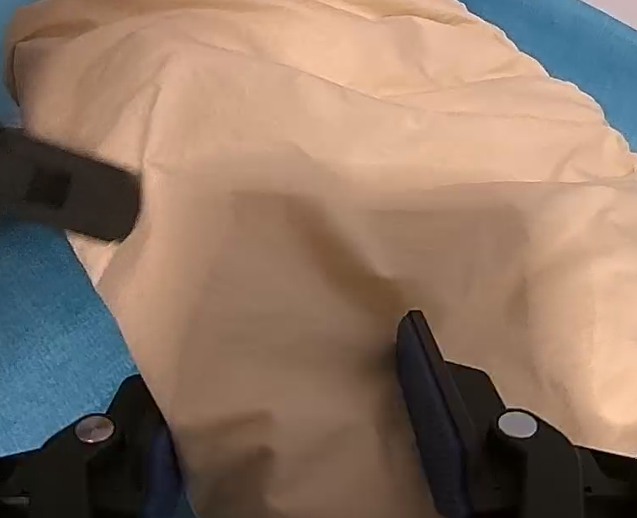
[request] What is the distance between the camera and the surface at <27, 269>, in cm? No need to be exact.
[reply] 18 cm.
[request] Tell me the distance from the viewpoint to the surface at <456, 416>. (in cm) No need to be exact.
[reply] 9 cm.
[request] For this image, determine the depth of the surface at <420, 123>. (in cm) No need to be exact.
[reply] 19 cm.
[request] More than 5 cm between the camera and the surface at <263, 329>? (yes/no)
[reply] Yes.
